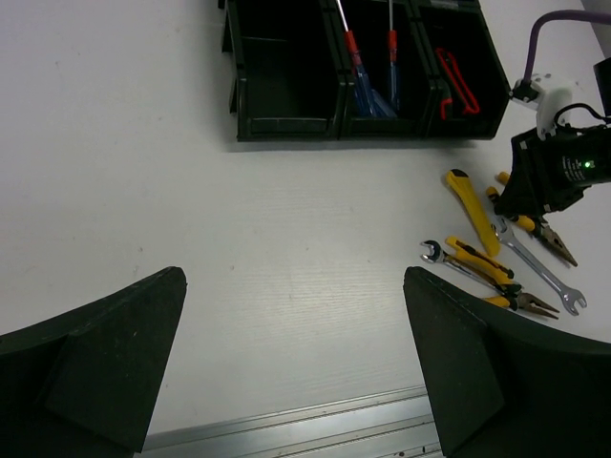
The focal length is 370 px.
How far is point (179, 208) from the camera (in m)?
0.391
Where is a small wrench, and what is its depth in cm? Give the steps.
Location: (569, 295)
Edges: (493, 218), (575, 302)
Span in the image = √((575 - 493)² + (302 - 218)²) = 117 px
True span ≈ 16.0 cm
Depth = focal length · true span / span in the image = 370 · 16.0 / 117 = 50.6 cm
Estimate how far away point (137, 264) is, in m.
0.362
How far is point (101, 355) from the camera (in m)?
0.090
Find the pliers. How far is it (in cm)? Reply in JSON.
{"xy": [472, 262], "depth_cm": 46.3}
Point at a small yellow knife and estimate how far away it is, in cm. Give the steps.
Location: (456, 178)
Edges: (452, 169), (499, 251)
Span in the image = √((499 - 452)² + (251 - 169)²) = 95 px
True span ≈ 12.4 cm
Depth = focal length · true span / span in the image = 370 · 12.4 / 95 = 48.3 cm
